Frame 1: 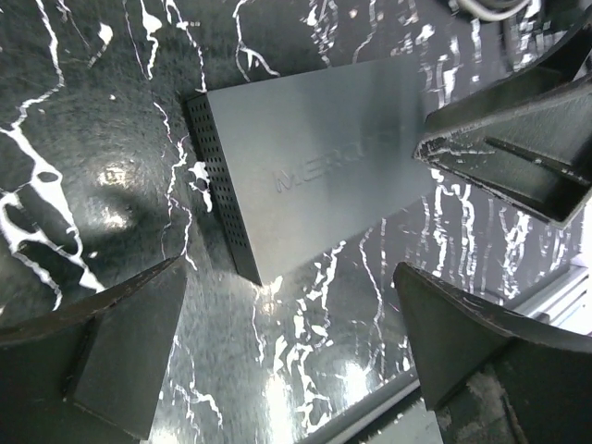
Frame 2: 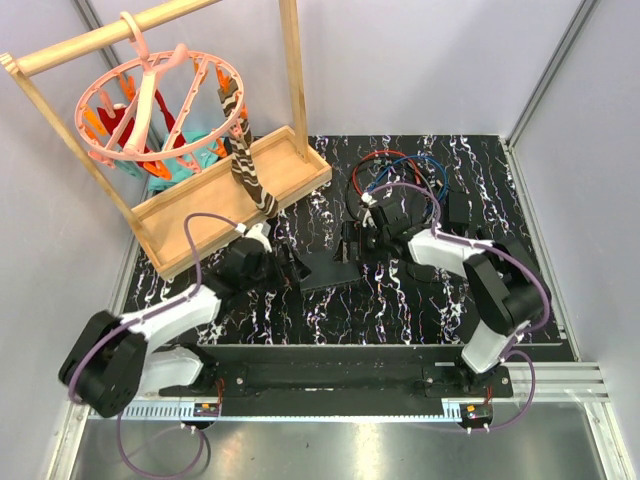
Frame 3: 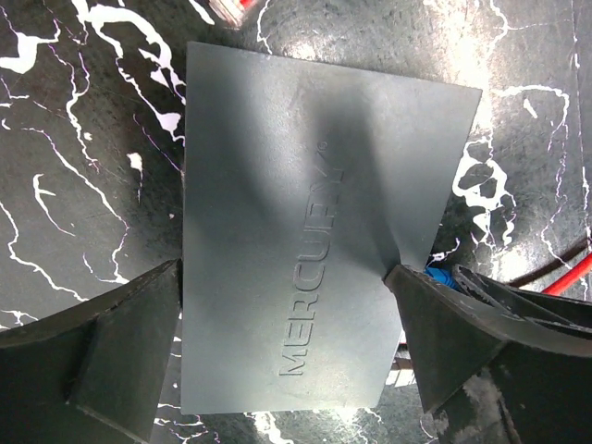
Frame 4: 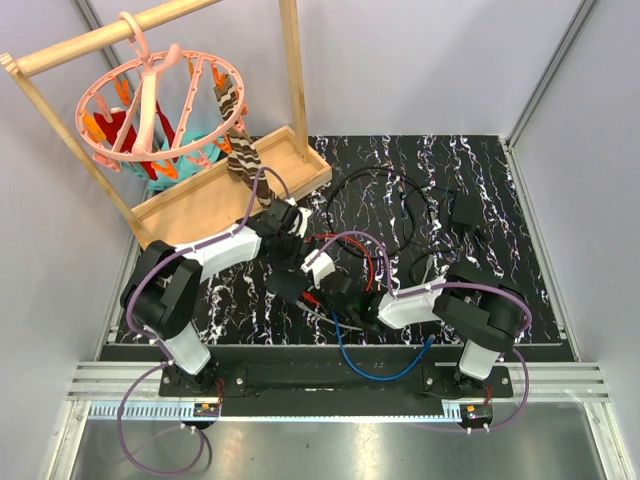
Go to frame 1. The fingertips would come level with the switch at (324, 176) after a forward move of 7.2 cm.
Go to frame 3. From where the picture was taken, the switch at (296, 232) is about 13.5 cm away.
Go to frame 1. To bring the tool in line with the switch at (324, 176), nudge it right.
